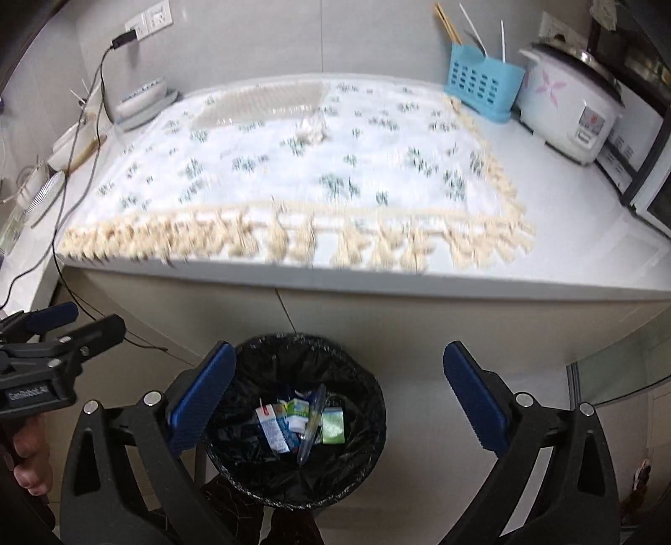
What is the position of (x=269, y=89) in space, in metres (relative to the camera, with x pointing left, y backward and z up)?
(0.144, -0.407, 0.367)

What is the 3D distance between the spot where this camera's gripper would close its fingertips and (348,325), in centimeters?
23.0

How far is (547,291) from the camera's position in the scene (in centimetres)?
20.8

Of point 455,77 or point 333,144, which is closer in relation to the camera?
point 333,144

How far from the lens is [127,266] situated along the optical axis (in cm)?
22.6

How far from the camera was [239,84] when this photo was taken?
48.0 cm

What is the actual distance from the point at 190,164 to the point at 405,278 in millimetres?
304

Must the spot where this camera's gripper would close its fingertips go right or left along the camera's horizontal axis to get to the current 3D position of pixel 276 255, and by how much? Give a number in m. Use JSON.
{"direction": "left", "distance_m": 0.054}

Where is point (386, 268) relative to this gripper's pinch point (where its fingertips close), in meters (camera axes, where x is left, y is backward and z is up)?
(-0.034, -0.071, 0.040)

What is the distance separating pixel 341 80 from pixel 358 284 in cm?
44.9

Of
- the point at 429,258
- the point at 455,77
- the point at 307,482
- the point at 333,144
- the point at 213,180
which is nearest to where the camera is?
the point at 429,258

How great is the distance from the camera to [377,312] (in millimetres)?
313

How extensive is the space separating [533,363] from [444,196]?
0.672 metres

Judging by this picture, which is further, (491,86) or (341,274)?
(491,86)

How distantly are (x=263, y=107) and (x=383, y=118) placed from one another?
206 millimetres

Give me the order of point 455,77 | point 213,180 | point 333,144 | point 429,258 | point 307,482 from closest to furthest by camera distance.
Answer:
point 429,258 → point 213,180 → point 333,144 → point 307,482 → point 455,77

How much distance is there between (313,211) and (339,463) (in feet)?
1.251

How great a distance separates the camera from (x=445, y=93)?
15.60 inches

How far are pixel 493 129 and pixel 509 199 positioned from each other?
0.229m

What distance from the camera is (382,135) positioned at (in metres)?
0.296

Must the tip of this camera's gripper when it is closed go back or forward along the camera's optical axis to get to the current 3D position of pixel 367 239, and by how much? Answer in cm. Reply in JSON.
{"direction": "forward", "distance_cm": 7.9}

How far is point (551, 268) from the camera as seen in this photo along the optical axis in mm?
204

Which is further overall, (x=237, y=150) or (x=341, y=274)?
(x=237, y=150)

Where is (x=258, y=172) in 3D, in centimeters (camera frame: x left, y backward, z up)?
(9.2, -25.8, 11.0)

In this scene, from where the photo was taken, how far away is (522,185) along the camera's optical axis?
10.66 inches

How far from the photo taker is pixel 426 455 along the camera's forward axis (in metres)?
0.758

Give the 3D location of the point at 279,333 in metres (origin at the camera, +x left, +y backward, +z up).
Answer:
(0.097, -0.388, -0.093)
